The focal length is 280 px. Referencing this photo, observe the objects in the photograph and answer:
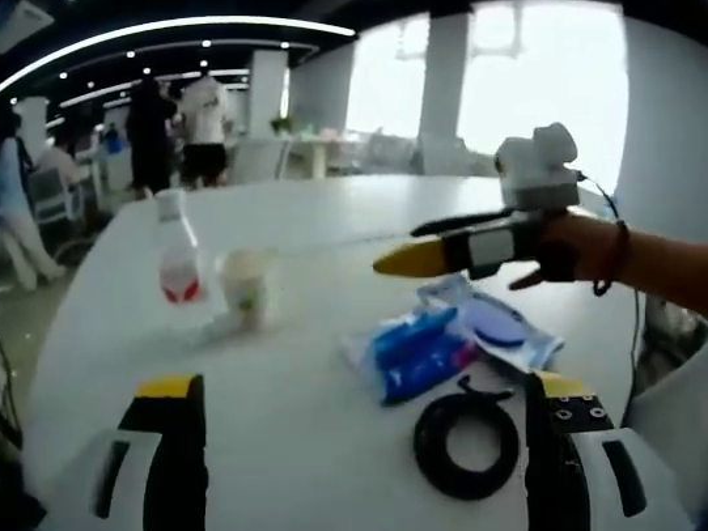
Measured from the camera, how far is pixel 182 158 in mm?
2096

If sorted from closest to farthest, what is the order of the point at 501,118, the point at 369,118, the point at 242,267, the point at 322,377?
1. the point at 322,377
2. the point at 242,267
3. the point at 501,118
4. the point at 369,118

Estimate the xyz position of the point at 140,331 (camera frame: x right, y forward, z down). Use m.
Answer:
(-0.281, 0.278, 0.088)

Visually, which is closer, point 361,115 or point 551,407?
point 551,407

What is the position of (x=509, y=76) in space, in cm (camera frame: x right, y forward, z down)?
(143.6, 183.8, -175.9)

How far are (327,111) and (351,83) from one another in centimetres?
86.8

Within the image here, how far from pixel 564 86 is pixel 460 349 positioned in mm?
2522

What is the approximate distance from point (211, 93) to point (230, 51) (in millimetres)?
3637

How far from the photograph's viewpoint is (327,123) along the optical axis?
15.521 ft

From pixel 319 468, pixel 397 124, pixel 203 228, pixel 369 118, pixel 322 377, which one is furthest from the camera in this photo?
pixel 369 118

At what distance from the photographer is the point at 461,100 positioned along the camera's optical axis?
2404 millimetres

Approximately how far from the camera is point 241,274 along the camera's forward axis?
12.54 inches

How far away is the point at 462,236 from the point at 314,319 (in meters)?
0.228

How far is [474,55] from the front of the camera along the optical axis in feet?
6.760

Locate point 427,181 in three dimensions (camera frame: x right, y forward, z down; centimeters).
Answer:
(35.6, 128.0, -41.1)

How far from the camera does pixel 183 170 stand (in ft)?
6.978

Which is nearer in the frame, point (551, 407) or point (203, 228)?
point (551, 407)

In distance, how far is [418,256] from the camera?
0.602 ft

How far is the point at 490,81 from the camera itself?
2.040m

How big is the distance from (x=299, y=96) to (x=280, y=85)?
2.909 feet

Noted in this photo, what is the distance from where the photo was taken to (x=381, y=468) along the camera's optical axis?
0.598ft

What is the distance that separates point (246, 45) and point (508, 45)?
456.9cm
